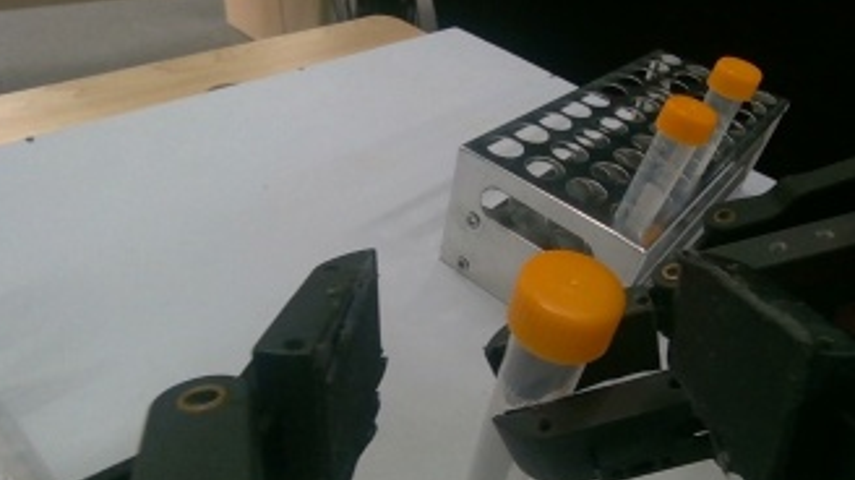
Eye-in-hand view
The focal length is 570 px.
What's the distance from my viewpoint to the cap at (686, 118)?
21.3 centimetres
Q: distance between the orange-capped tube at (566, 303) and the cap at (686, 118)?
14.4 centimetres
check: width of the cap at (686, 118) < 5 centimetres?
Yep
